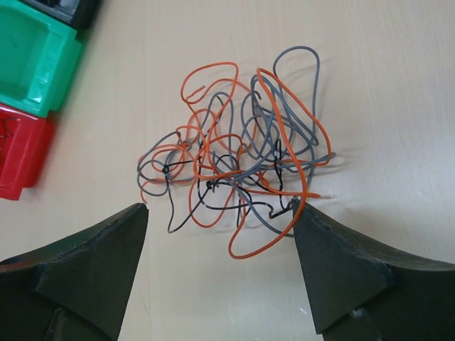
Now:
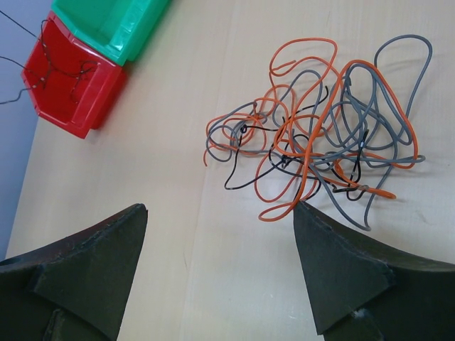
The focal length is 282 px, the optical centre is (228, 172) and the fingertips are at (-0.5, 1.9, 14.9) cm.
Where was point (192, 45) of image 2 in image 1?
[112, 84]
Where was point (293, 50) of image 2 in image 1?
[201, 77]
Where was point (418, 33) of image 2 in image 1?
[304, 44]
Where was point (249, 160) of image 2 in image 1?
[185, 189]
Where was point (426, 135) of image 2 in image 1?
[334, 132]
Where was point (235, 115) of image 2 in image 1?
[162, 147]
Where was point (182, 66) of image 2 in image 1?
[106, 107]
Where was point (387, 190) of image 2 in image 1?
[311, 191]
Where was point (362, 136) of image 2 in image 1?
[274, 145]
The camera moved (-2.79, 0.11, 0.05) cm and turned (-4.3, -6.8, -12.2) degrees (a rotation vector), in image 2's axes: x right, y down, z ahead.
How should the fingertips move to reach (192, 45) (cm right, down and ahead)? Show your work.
In image 1: (112, 84)
Lens distortion: small
With the camera's turn undone = (112, 84) rotated by (4.3, 6.8, 12.2) degrees = (169, 45)
Shift in x = 169 − 192 = -23 px
Pixels from centre = 169 − 228 = -59 px
Depth = (focal length × move right − pixels from centre × move ahead) ÷ shift = (282 × (-2.79) − (-59) × 0.05) ÷ (-23) = (-786.78 − (-2.95)) ÷ (-23) = -783.83 ÷ (-23) = 34.1 cm
Right of the camera ≈ -4.5 cm
Down from the camera ≈ -15.5 cm
Offset = (right, down, depth) − fingertips = (-4.5, -15.5, 34.1) − (-0.5, 1.9, 14.9) = (-4.0, -17.4, 19.2) cm
Between the fingers? no
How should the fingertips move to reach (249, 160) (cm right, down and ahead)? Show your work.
In image 1: (185, 189)
Lens distortion: small
With the camera's turn undone = (185, 189) rotated by (4.3, 6.8, 12.2) degrees = (218, 162)
Shift in x = 218 − 249 = -31 px
Pixels from centre = 218 − 228 = -10 px
Depth = (focal length × move right − pixels from centre × move ahead) ÷ shift = (282 × (-2.79) − (-10) × 0.05) ÷ (-31) = (-786.78 − (-0.5)) ÷ (-31) = -786.28 ÷ (-31) = 25.4 cm
Right of the camera = (x − centre x) × depth ÷ focal length = (249 − 228) × 25.4 ÷ 282 = 1.9 cm
Down from the camera = (y − centre y) × depth ÷ focal length = (160 − 172) × 25.4 ÷ 282 = -1.1 cm
Offset = (right, down, depth) − fingertips = (1.9, -1.1, 25.4) − (-0.5, 1.9, 14.9) = (2.4, -3.0, 10.5) cm
Between the fingers? no
